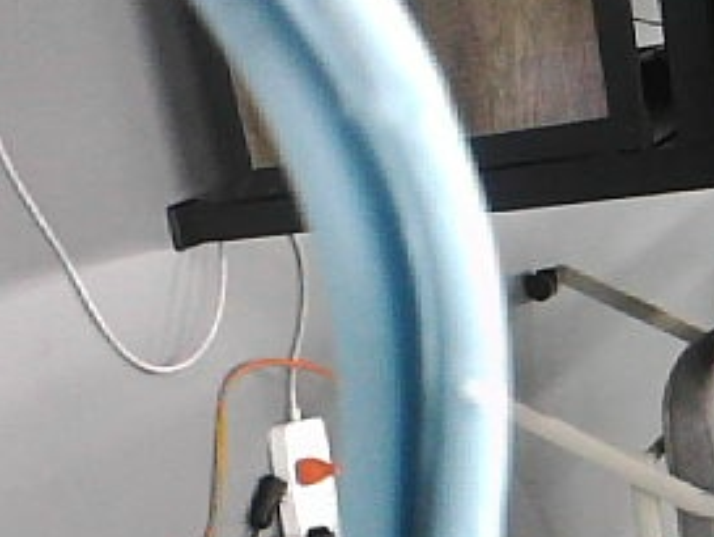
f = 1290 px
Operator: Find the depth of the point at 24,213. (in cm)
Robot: 128.7 cm.
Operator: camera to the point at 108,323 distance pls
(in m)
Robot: 1.370 m.
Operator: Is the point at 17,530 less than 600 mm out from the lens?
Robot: No.
